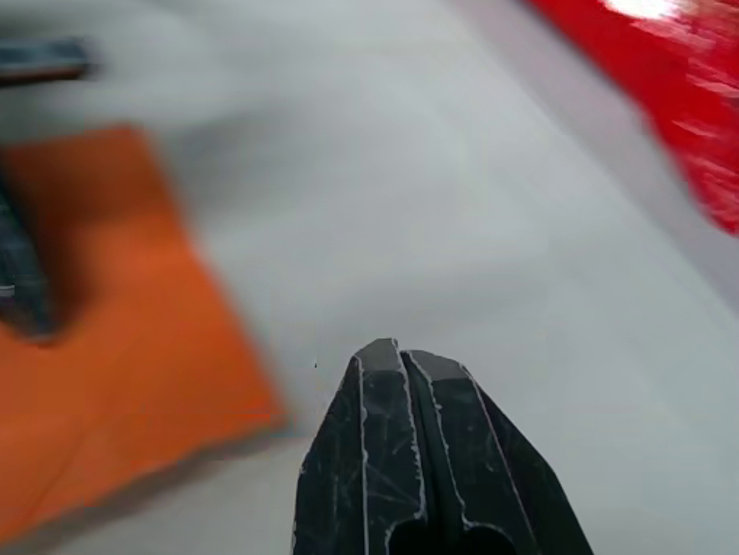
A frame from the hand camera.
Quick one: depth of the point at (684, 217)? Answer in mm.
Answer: 244 mm.
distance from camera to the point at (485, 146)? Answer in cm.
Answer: 25 cm.
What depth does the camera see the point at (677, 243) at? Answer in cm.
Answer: 24 cm.
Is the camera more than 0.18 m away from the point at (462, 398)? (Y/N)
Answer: N.
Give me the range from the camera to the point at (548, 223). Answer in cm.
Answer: 23 cm.
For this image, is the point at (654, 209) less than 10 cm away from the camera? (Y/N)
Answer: N.
